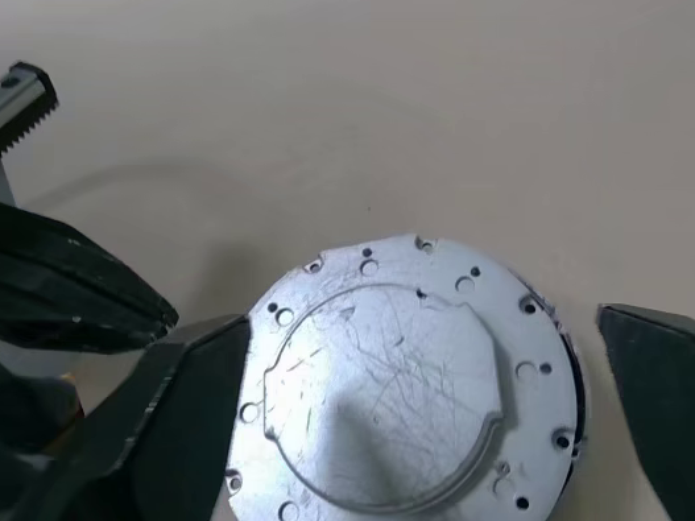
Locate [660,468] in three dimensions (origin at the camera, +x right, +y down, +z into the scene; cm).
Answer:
(4.9, 3.3, 7.9)

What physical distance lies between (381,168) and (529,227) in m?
0.069

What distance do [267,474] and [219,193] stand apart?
0.142 m

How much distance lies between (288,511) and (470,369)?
0.051m

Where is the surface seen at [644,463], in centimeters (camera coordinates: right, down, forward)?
(5.0, 3.4, 8.5)

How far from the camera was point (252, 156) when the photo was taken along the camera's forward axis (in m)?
0.240

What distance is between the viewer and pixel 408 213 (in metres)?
0.203

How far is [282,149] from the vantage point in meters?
0.238

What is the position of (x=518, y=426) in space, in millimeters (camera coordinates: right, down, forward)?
(36, 35, 107)

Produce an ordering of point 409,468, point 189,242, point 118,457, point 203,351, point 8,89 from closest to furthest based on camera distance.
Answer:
point 118,457 → point 203,351 → point 409,468 → point 8,89 → point 189,242

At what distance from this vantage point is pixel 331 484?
0.114 m

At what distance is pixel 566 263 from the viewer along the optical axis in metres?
0.168

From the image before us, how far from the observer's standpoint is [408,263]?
0.441 feet

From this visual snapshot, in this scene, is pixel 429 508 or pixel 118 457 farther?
pixel 429 508

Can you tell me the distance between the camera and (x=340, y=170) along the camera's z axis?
22.4 cm

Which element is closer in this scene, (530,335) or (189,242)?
(530,335)

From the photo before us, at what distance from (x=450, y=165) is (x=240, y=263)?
0.093 meters

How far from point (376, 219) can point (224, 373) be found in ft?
0.394

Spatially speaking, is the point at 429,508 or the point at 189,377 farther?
the point at 429,508

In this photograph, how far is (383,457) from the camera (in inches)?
4.47

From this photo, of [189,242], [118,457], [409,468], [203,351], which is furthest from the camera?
[189,242]

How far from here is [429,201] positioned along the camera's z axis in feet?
0.668
